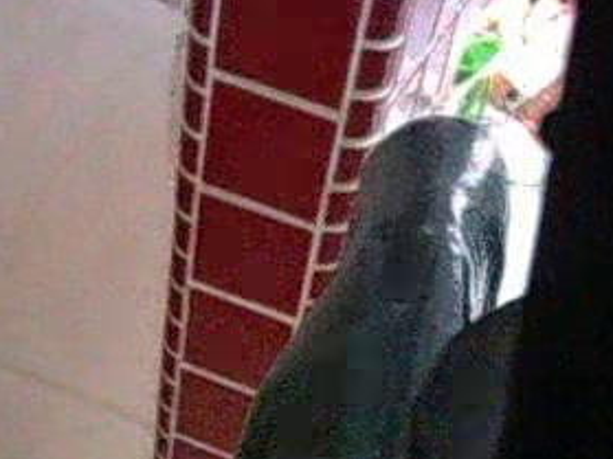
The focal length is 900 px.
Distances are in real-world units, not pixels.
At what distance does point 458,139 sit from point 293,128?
0.770 ft

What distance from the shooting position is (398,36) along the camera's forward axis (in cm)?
29.4

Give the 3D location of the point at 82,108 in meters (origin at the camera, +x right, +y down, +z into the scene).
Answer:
(-0.087, -0.048, 0.368)

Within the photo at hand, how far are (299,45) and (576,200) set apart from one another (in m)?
0.264

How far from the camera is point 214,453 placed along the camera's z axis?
46.5cm

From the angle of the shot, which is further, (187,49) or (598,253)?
(187,49)

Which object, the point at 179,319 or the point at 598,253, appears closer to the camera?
the point at 598,253

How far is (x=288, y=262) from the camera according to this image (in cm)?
36.9

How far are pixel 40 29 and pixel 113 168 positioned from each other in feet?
0.202

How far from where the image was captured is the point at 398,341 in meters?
0.070

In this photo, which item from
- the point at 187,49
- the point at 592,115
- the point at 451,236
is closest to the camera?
the point at 592,115

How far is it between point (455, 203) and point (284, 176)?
257mm

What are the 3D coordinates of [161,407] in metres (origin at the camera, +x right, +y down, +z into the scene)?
(-0.068, 0.085, 0.460)

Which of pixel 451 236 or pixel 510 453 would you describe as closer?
pixel 510 453

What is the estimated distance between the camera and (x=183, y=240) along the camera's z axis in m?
0.385

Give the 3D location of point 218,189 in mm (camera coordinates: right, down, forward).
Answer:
(-34, -16, 361)

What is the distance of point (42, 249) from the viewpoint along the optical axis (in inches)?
17.02

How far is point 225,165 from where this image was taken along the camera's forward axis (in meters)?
0.352

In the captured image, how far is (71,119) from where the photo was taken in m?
0.375

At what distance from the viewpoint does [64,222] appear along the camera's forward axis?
0.414m

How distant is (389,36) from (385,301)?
23.1 cm

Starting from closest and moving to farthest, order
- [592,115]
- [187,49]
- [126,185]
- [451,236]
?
[592,115], [451,236], [187,49], [126,185]

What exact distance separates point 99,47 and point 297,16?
0.086 meters
